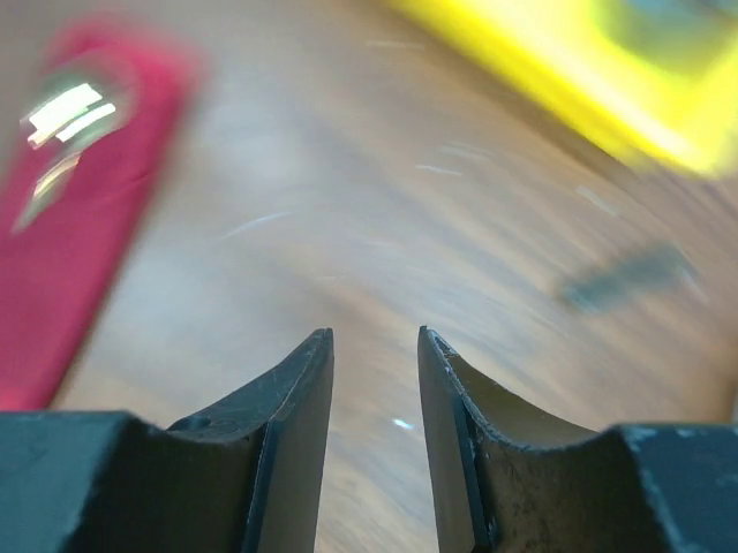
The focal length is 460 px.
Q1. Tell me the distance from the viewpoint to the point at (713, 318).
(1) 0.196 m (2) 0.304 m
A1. (2) 0.304 m

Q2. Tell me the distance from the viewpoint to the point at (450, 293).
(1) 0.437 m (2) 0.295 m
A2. (2) 0.295 m

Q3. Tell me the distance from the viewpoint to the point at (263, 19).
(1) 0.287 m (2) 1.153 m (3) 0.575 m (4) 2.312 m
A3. (1) 0.287 m

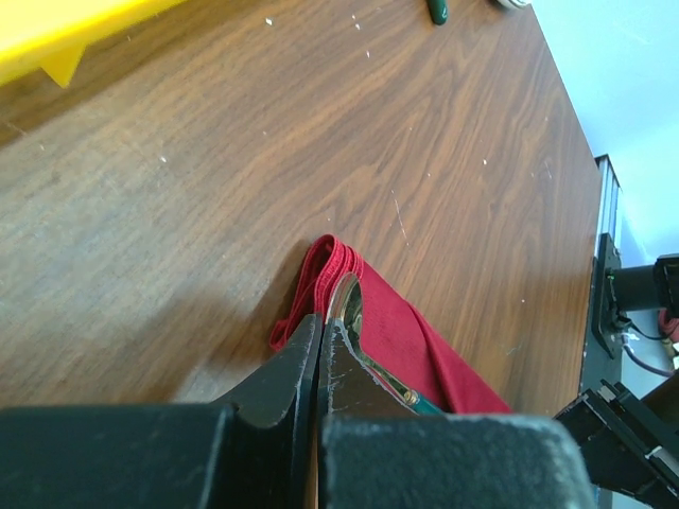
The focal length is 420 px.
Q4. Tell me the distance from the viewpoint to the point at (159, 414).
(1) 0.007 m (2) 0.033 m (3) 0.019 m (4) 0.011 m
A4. (2) 0.033 m

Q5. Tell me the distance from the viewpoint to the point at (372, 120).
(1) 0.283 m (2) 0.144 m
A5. (1) 0.283 m

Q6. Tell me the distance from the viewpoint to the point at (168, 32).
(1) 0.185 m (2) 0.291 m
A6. (1) 0.185 m

